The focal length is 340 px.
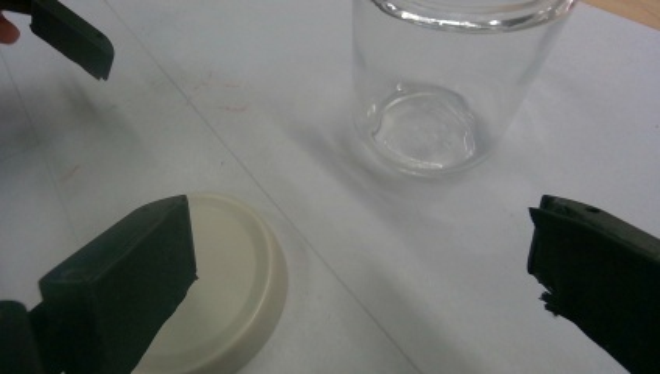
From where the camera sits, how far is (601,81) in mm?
223

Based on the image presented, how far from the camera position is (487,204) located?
0.572 feet

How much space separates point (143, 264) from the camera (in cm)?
6.6

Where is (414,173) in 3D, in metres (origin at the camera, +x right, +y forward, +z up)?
(0.047, 0.188, 0.007)

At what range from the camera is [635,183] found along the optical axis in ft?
0.58

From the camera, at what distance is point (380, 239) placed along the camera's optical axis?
16.6cm

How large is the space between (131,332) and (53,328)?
0.040 feet

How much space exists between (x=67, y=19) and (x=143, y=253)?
0.17m

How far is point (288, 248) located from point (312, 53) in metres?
0.16

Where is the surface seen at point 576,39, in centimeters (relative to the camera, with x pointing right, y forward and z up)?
(18.4, 24.9, 10.9)

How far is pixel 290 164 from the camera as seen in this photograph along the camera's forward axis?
0.20 meters

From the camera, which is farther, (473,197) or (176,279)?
(473,197)

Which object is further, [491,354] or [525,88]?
[525,88]

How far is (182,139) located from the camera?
0.21 metres

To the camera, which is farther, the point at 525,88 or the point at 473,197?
the point at 525,88

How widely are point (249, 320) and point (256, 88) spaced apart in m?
0.16

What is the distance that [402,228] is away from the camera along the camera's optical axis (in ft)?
0.55

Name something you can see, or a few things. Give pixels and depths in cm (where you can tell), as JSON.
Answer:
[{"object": "jar", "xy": [447, 86]}, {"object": "lid", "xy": [226, 287], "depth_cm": 13.7}]
